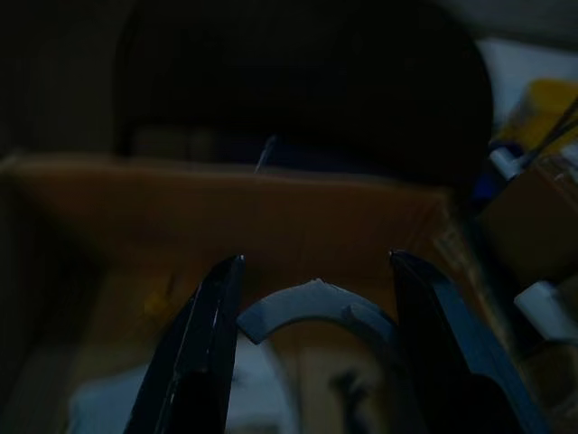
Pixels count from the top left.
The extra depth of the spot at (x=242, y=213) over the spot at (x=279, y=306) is 10.7in.
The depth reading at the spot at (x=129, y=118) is 16.1in.
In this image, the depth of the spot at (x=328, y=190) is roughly 13.7in.
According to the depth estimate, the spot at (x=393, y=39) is 13.2in from the camera.
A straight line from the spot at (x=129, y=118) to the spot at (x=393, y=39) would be 11.3in long.
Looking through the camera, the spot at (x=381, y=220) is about 14.6in away.
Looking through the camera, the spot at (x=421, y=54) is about 13.3in away.
